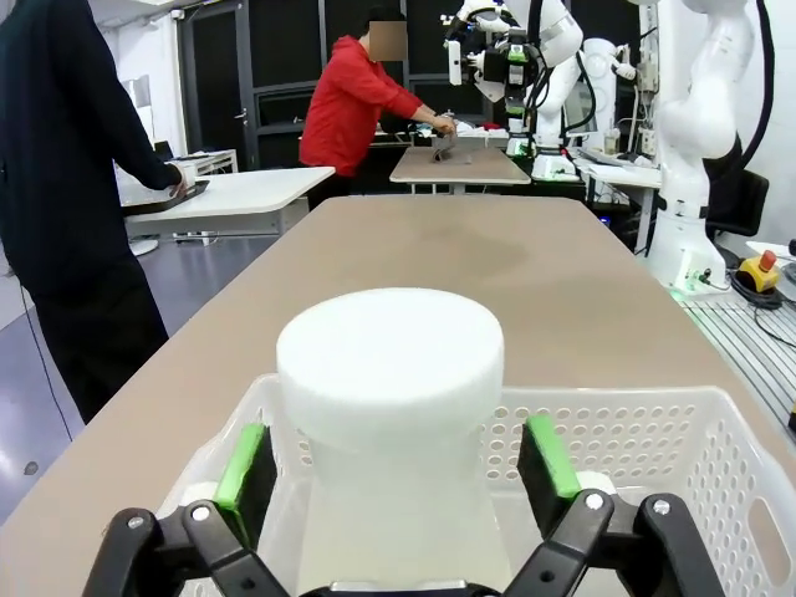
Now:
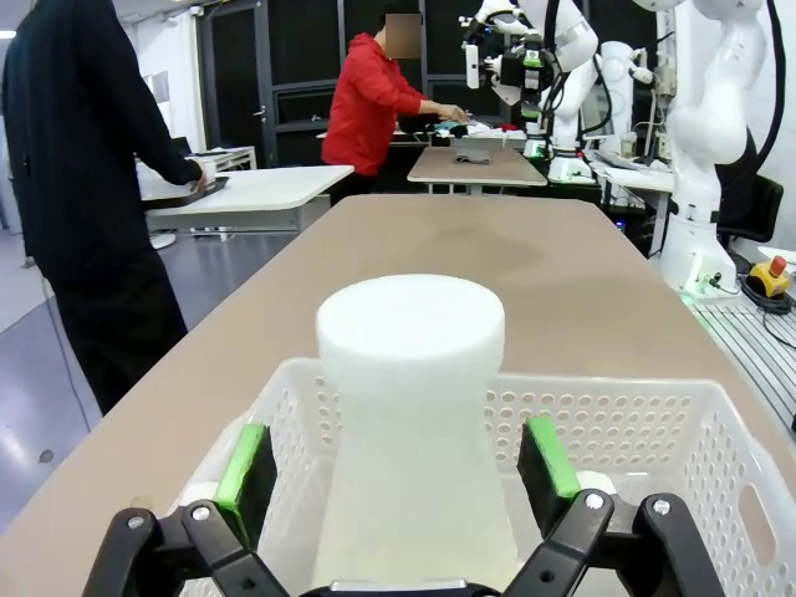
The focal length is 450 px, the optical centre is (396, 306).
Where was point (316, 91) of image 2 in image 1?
[297, 93]
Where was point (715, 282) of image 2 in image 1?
[705, 279]
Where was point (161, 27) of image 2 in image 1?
[142, 31]
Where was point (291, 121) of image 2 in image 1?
[273, 123]
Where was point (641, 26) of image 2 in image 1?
[623, 22]
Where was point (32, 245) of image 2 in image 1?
[12, 254]
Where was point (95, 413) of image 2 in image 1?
[77, 423]
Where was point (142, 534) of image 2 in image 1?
on the gripper
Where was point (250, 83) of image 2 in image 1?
[231, 86]
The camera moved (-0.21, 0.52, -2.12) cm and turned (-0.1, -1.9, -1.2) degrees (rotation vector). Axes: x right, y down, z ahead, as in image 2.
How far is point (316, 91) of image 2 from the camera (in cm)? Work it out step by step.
Match in image 1: (297, 93)
Lens distortion: too large to triangulate
Estimated depth ≈ 451.9 cm
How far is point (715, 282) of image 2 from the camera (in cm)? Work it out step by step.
Match in image 1: (705, 279)
Lens distortion: too large to triangulate
Estimated depth ≈ 76.2 cm
